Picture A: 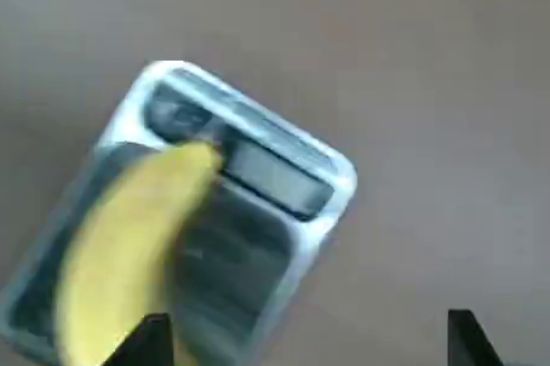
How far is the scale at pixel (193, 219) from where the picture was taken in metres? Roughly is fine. around 0.29 meters
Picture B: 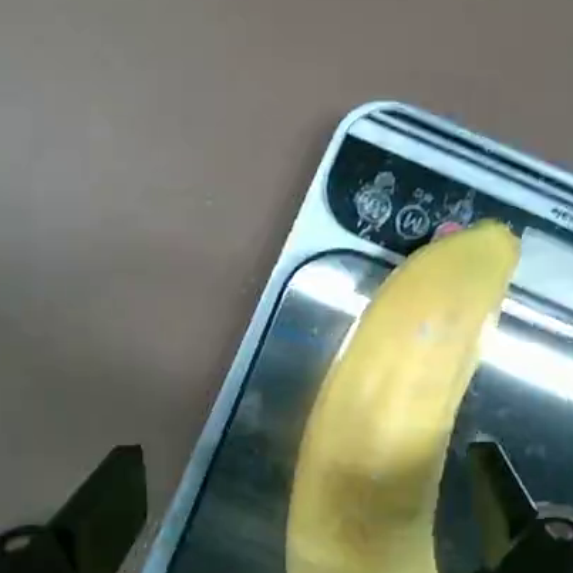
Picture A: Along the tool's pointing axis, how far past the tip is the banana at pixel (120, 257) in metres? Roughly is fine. around 0.10 meters
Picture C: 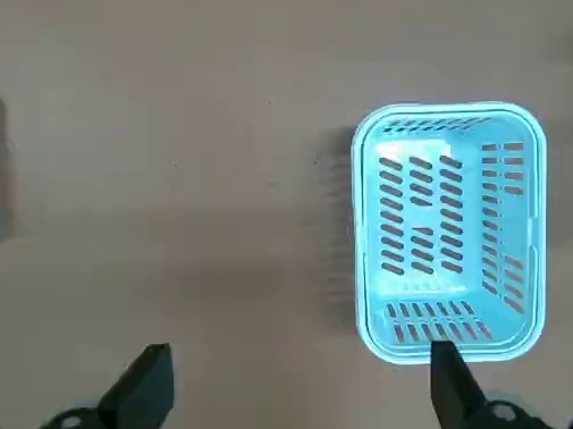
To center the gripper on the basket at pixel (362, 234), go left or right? right
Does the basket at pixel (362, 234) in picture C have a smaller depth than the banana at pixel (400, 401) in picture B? no
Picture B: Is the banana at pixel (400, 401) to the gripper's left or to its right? right
